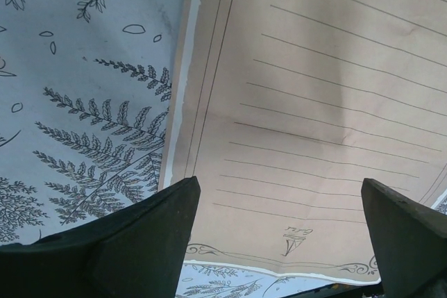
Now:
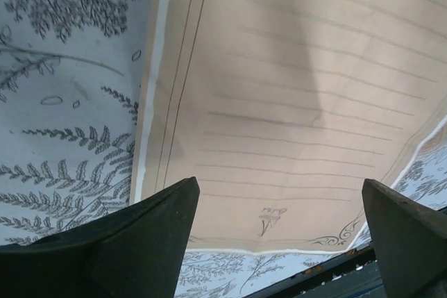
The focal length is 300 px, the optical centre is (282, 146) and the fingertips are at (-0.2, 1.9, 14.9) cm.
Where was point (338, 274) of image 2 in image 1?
[368, 294]
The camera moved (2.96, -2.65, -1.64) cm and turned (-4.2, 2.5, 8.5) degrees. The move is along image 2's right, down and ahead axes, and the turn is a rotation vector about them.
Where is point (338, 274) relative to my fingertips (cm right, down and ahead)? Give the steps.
Same point in image 1: (368, 294)
Lens distortion: small
With the camera's turn undone = (368, 294) rotated by (4.2, -2.5, -8.5) degrees = (370, 253)
Shift in x = 370 - 338 = 32 px
Pixels from centre = 370 - 282 = 88 px
Depth = (focal length * move right - pixels from centre * move ahead) / shift = (300 * 2.96 - 88 * (-1.64)) / 32 = (888 - (-144.32)) / 32 = 1032.32 / 32 = 32.3 cm
Right of the camera = (x - centre x) * depth / focal length = (338 - 282) * 32.3 / 300 = 6.0 cm
Down from the camera = (y - centre y) * depth / focal length = (274 - 146) * 32.3 / 300 = 13.8 cm
From the fingertips = (right, down, depth) - fingertips = (6.0, 13.8, 32.3) - (-0.2, 1.9, 14.9) = (6.2, 11.9, 17.4) cm
Between the fingers? no
